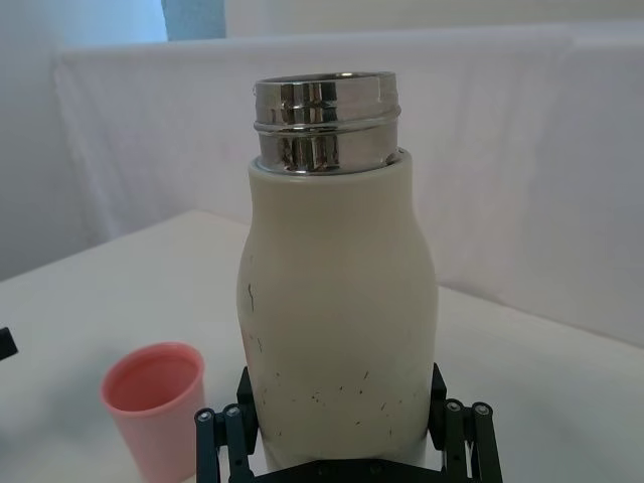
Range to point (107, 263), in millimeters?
609
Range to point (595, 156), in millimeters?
360
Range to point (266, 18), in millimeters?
549
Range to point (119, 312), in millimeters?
488
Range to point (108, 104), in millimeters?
776
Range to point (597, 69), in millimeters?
336
